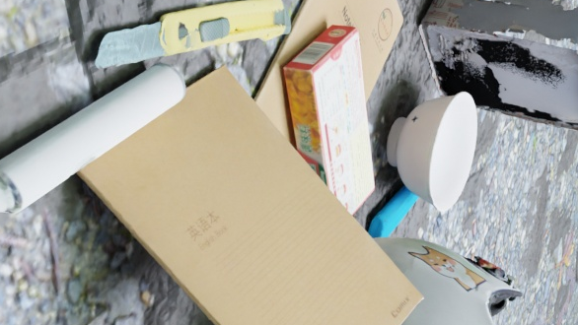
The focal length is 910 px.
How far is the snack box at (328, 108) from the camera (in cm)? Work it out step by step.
Endpoints: (328, 26), (351, 214)
Real size ≈ 15.5 cm
Size in the image = √((351 − 328)² + (214 − 26)²) = 189 px
Distance from the camera = focal length × real size / size in the image = 910 × 15.5 / 189 = 74.6 cm
